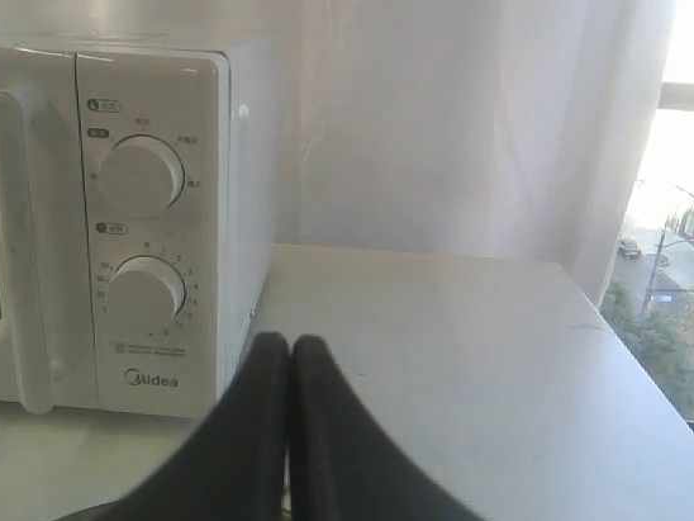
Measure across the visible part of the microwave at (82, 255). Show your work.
Actual size ~ 19.9 cm
Edges: (82, 45), (82, 406)
Apparent size = 406 - 45 = 361 px
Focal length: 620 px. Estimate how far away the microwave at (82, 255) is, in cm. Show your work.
Depth = focal length * actual size / apparent size = 620 * 19.9 / 361 = 34.2 cm
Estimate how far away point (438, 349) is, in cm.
46.5
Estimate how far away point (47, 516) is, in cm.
30.1
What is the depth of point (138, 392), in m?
0.35
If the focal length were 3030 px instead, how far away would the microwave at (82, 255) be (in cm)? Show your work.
Depth = focal length * actual size / apparent size = 3030 * 19.9 / 361 = 167.0 cm
